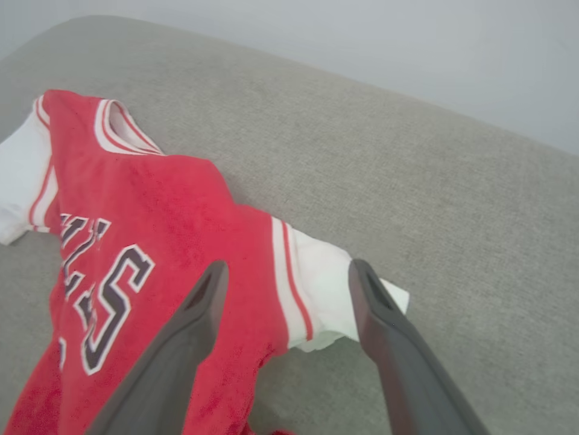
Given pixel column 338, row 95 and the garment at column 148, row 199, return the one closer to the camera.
the garment at column 148, row 199
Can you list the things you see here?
I can see a red and white garment with lettering, a grey surface, a pale area behind it and two dark gripper fingers.
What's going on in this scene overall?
A red garment with white sleeves, striped trim and dark lettering edged in white lies crumpled on a plain grey surface. Two dark gripper fingers reach in from the bottom of the view, and a pale, plain area is visible beyond the grey surface.
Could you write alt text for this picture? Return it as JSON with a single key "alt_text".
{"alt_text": "A red and white jersey-style garment with dark lettering lies crumpled on a grey surface, with two dark gripper fingers in the foreground."}
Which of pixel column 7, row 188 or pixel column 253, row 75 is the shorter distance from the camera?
pixel column 7, row 188
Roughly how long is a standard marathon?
About 42.2 kilometres (26.2 miles)
